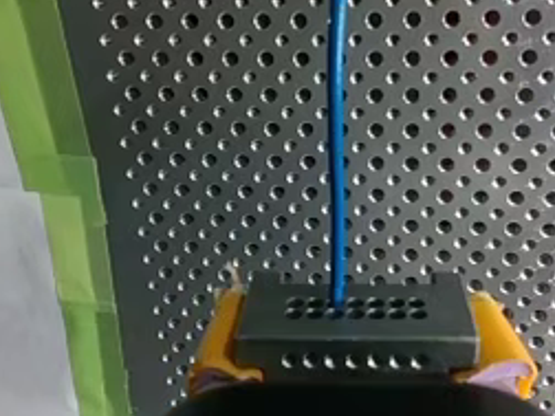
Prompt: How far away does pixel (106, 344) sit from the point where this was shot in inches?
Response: 19.1

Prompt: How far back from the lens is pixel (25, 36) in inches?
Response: 15.5

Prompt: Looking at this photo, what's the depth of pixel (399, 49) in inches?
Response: 13.7

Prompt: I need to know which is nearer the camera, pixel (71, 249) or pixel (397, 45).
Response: pixel (397, 45)

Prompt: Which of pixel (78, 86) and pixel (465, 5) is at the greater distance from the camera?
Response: pixel (78, 86)

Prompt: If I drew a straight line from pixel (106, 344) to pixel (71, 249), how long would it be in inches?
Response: 3.0

